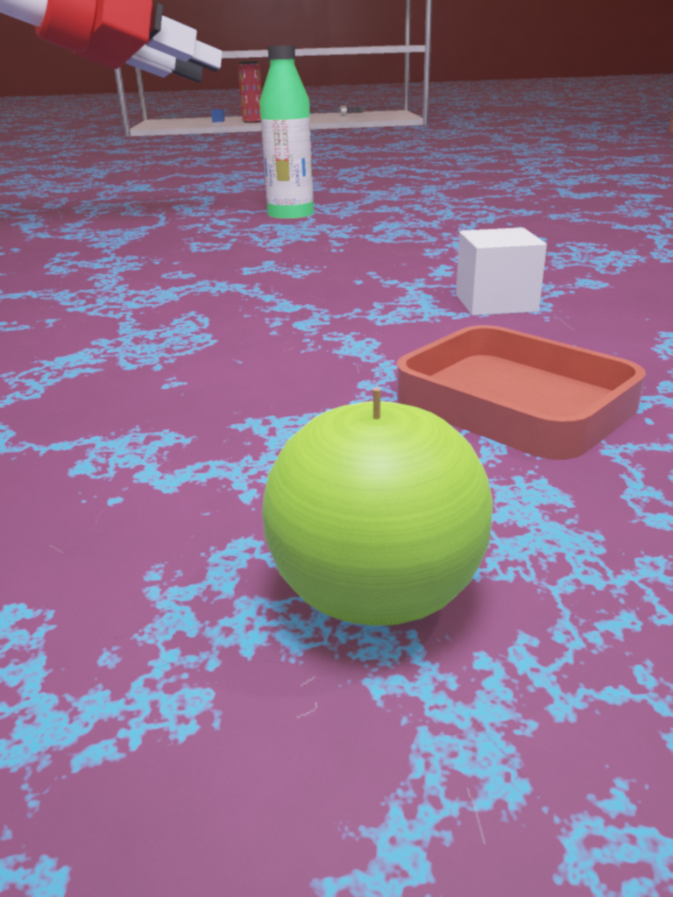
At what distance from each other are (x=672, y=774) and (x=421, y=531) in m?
0.095

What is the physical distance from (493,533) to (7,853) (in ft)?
0.655

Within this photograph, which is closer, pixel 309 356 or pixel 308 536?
pixel 308 536

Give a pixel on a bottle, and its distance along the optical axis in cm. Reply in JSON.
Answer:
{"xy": [286, 137], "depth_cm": 79.5}

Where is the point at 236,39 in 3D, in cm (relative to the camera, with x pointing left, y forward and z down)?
(46.5, 329.0, -189.5)

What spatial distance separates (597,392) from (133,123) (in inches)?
76.14

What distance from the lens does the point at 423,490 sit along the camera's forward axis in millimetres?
211

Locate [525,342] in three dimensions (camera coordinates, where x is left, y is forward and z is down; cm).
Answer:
(-11.5, 43.0, -6.4)

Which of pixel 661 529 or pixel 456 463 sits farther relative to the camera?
pixel 661 529

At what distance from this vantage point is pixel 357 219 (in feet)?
2.698

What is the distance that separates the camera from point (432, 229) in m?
0.770

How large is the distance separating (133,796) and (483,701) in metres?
0.106

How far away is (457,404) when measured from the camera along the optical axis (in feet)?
1.212

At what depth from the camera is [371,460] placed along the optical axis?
8.42 inches

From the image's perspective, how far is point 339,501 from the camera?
211 mm

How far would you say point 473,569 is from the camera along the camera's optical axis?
9.03 inches

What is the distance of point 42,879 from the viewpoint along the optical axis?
0.176 meters

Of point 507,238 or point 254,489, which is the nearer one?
point 254,489
